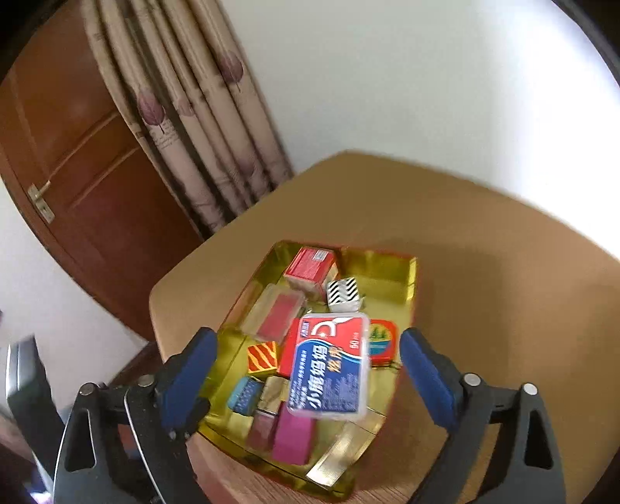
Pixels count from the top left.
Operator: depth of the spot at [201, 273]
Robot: 16.2 inches
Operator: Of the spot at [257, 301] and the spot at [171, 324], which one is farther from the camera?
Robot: the spot at [171, 324]
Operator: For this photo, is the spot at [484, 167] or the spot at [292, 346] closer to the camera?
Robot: the spot at [292, 346]
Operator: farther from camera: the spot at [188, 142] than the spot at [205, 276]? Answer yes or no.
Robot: yes
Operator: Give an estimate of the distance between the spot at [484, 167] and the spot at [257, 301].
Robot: 18.6 inches
